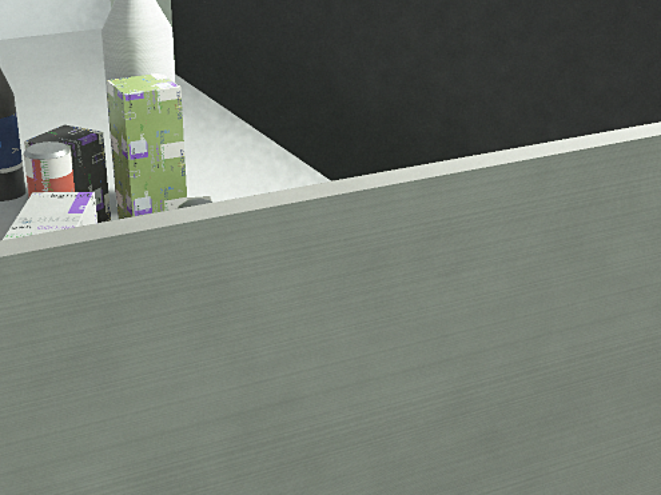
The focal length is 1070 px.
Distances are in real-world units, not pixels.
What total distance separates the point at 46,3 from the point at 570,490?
74.33 inches

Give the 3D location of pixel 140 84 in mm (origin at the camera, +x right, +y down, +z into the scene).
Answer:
(-223, -192, 1252)

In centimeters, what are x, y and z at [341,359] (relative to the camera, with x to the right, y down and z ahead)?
(0.6, 6.5, 62.7)

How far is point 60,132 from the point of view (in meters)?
1.307

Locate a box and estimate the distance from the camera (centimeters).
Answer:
(147, 144), 125.2 centimeters

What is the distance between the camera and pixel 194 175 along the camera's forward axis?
1.519 meters

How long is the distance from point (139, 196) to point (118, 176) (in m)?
0.054

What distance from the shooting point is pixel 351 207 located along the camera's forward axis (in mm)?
591

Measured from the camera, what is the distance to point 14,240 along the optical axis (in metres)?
0.526

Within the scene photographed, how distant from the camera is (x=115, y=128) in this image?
4.181 ft

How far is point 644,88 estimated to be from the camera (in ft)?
3.762

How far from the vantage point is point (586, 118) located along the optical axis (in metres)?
1.237

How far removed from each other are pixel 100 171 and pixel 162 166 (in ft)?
0.326

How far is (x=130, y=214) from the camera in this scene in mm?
1287

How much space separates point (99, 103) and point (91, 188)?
1.904 ft
